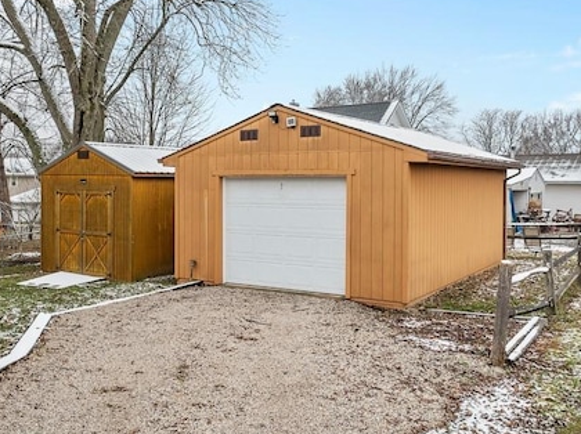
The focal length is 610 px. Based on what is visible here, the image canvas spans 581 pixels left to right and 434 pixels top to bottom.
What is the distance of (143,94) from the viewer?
1111 inches

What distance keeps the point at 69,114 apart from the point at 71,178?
24.2 ft

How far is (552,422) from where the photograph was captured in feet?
16.8

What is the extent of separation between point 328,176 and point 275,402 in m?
5.08

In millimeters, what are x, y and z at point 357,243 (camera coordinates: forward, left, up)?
(9550, -1016, -415)

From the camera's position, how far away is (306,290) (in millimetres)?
10097

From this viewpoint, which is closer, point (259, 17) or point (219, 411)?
point (219, 411)

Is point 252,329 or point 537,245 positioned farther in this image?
point 537,245

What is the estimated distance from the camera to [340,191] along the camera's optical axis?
31.9ft

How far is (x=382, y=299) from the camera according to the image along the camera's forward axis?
30.6ft

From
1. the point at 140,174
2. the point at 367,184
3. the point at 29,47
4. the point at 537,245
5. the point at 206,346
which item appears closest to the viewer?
the point at 206,346

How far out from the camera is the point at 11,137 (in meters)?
25.3

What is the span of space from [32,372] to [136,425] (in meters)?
1.78

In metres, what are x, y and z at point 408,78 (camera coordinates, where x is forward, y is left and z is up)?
(47.27, -8.82, 10.45)

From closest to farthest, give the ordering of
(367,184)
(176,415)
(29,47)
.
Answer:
1. (176,415)
2. (367,184)
3. (29,47)

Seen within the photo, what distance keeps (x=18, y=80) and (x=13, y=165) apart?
25.5 metres

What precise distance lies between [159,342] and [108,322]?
129 centimetres

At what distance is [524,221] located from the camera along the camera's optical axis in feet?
81.9

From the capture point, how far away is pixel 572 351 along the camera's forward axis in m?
7.21

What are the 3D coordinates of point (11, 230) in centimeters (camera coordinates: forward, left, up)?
(2256, 1059, -50)

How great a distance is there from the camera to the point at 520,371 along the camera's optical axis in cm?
641

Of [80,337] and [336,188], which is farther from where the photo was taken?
[336,188]

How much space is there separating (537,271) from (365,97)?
4072 centimetres
